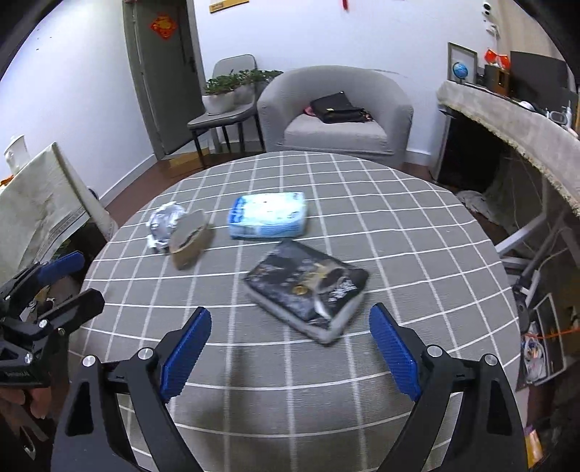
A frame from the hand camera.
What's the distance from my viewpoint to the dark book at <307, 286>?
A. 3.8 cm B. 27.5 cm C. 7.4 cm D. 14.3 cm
D.
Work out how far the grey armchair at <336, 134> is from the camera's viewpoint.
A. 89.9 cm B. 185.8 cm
A.
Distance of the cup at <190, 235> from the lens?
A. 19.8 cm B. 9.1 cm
A.
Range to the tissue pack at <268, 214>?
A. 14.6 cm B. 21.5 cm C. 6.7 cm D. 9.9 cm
B.
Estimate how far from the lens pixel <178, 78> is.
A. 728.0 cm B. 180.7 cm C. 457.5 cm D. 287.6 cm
B.
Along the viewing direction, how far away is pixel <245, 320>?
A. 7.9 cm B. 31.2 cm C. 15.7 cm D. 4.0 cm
C.
